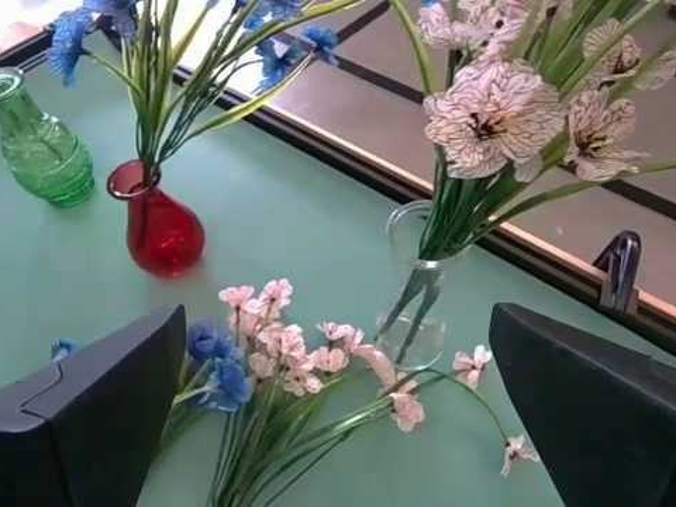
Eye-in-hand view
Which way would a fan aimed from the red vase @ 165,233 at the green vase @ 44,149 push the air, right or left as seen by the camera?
left
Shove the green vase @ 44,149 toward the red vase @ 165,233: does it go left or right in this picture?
right
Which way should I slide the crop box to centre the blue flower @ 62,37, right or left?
left
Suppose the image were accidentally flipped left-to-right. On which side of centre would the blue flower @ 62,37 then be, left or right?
right
